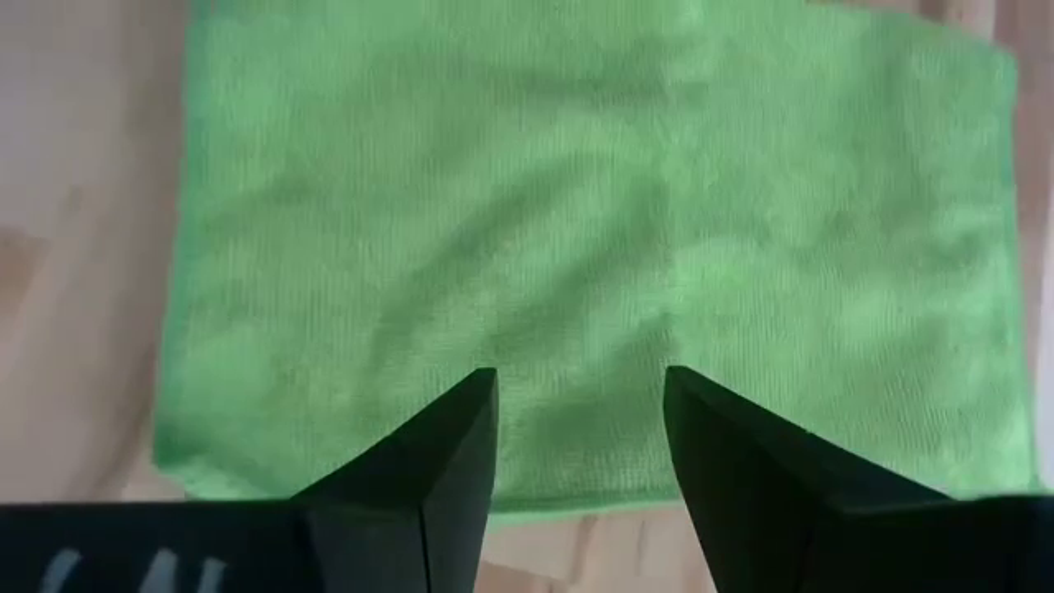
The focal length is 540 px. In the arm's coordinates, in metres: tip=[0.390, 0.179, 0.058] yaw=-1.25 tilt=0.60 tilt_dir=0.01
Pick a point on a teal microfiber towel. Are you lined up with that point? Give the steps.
Teal microfiber towel: pixel (572, 191)
Going straight down, the gripper lands at: (536, 396)
Offset right in the image ≈ 0.012 m
Offset up in the image ≈ 0.068 m
Image right, in the arm's axes = (cos(yaw), sin(yaw)) = (cos(-1.25), sin(-1.25)) = (0.315, -0.949)
Image up, in the arm's axes = (-sin(yaw), cos(yaw)) = (0.949, 0.315)
Move = offset right × image right + offset up × image up = 0.012 × (0.315, -0.949) + 0.068 × (0.949, 0.315) = (0.068, 0.010) m
Goal = tip + move = (0.390, 0.179) + (0.068, 0.010) = (0.458, 0.189) m
Distance to move = √(0.068² + 0.010²) = 0.069 m
Lined up (within 0.02 m)? 0.069 ≥ 0.02, so no
